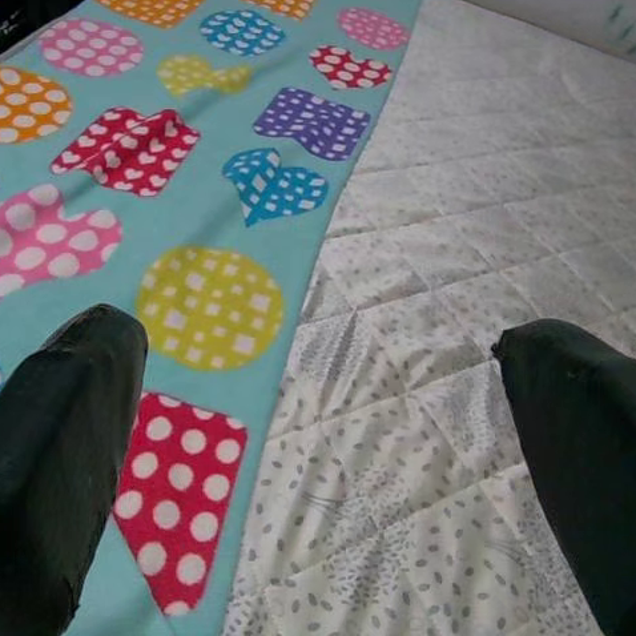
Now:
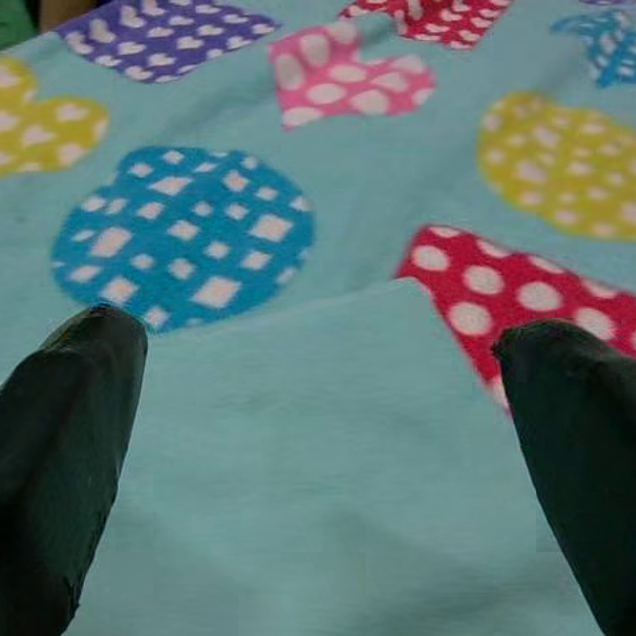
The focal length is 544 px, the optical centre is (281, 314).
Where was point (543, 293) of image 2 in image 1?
[162, 425]
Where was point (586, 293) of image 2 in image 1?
[191, 419]
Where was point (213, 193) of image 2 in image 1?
out of view
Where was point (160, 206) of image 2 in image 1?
out of view
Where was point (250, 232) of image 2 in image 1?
out of view
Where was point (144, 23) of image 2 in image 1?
out of view
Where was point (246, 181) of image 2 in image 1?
out of view
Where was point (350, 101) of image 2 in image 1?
[48, 265]
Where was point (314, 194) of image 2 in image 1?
[8, 366]
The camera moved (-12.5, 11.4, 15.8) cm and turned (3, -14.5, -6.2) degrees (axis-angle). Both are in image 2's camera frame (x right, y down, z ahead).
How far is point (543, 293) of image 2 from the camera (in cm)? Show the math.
In image 1: (162, 425)
Lens distortion: small
With the camera's turn undone = (162, 425) rotated by (-3, 14.5, 6.2) degrees = (288, 446)
Parallax in x = 288 - 543 = -255 px
Pixels from centre = 288 - 281 = 7 px
Depth = (focal length * move right - pixels from centre * move ahead) / parallax = (544 * (-12.5) - 7 * 15.8) / (-255) = (-6800 - 110.6) / (-255) = -6910.6 / (-255) = 27.1 cm
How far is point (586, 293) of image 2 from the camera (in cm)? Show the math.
In image 1: (191, 419)
Lens distortion: small
With the camera's turn undone = (191, 419) rotated by (-3, 14.5, 6.2) degrees = (317, 445)
Parallax in x = 317 - 586 = -269 px
Pixels from centre = 317 - 281 = 36 px
Depth = (focal length * move right - pixels from centre * move ahead) / parallax = (544 * (-12.5) - 36 * 15.8) / (-269) = (-6800 - 568.8) / (-269) = -7368.8 / (-269) = 27.4 cm
